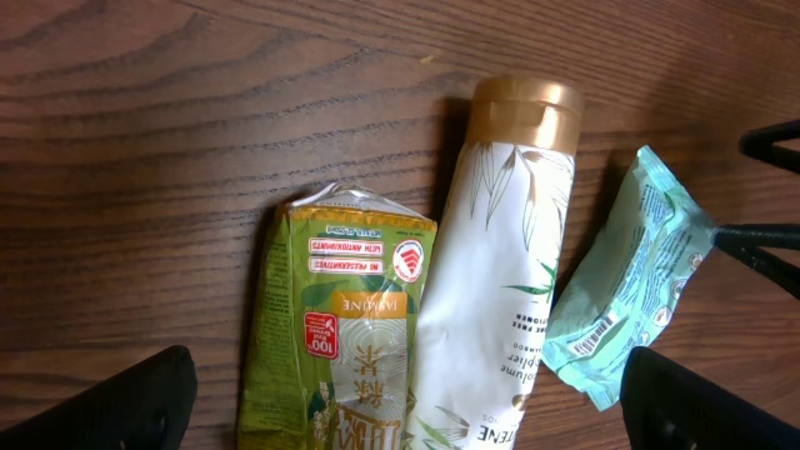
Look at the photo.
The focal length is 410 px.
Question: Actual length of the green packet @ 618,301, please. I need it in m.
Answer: Along its longest axis, the green packet @ 618,301 measures 0.125 m.

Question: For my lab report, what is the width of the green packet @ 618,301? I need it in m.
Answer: In reality, the green packet @ 618,301 is 0.057 m wide.

